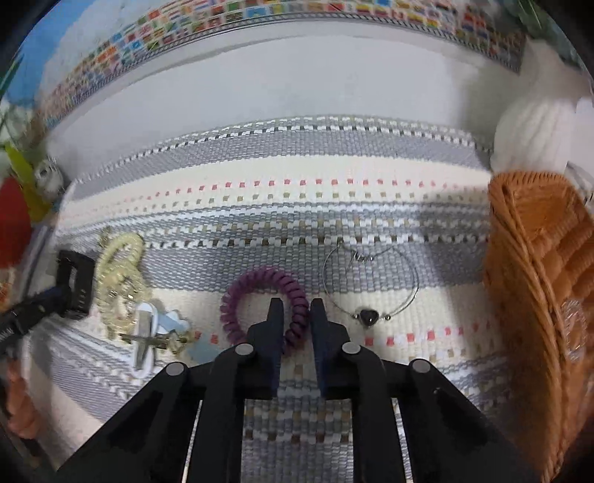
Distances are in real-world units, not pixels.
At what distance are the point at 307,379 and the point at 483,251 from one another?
0.158 meters

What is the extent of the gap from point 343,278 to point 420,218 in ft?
0.262

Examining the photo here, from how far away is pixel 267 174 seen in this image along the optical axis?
186 mm

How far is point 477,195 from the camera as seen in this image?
6.36 inches

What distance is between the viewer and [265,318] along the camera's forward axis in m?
0.130

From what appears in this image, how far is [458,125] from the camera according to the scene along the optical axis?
199 millimetres

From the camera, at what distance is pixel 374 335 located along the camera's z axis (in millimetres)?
117

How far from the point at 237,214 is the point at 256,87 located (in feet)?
0.466

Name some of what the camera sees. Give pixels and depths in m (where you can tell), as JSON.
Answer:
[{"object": "wicker basket", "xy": [538, 268]}, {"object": "hair clip", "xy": [145, 334], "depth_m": 0.119}, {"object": "striped woven mat", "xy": [297, 207], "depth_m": 0.169}, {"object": "pale yellow coil hair tie", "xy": [121, 271]}, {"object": "purple spiral hair tie", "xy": [259, 293]}, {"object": "thin wire bangle", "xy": [371, 282]}]

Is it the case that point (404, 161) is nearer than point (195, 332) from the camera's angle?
No

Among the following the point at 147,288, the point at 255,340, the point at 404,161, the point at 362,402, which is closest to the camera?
the point at 362,402

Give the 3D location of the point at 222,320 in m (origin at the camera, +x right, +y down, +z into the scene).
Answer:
(-0.044, 0.044, 0.127)

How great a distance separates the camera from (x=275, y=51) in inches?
6.22

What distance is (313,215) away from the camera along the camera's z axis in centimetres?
16.4

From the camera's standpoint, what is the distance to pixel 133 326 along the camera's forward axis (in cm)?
12.9

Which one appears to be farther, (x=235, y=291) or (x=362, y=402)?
(x=235, y=291)

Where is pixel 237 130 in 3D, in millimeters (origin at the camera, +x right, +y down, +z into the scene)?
(-62, -125, 216)

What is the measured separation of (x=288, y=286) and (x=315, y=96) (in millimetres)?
194
